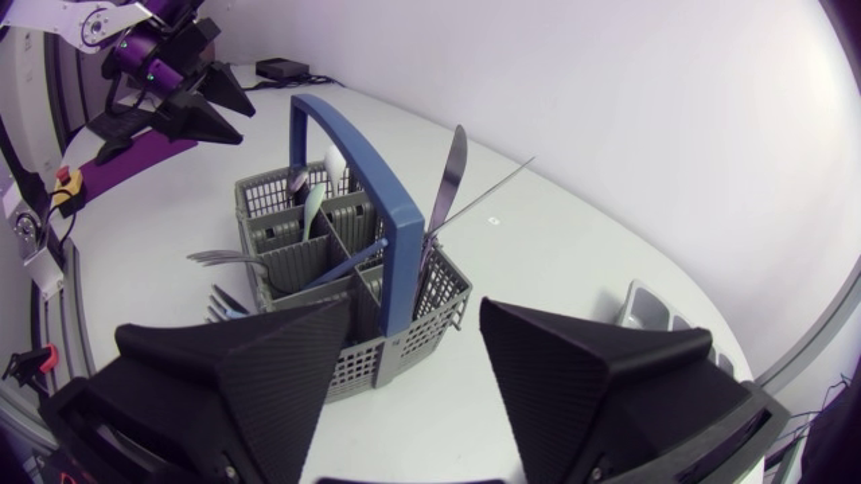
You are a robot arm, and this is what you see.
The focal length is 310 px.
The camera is 12 inches above the work surface.
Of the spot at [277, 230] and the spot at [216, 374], the spot at [216, 374] is higher.
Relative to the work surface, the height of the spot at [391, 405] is 0 inches.
